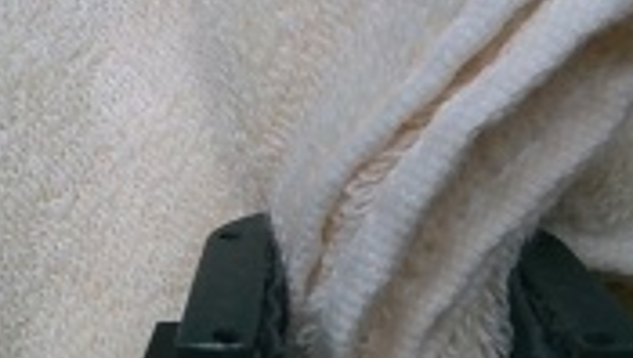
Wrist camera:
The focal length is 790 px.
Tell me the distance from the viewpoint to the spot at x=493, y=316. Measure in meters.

0.08m.

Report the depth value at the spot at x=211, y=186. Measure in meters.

About 0.09m.

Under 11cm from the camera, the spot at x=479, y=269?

yep

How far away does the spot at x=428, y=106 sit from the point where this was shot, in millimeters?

Close to 76mm.

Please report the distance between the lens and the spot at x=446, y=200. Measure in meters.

Roughly 0.08m from the viewpoint.

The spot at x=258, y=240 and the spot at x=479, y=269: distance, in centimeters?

2cm

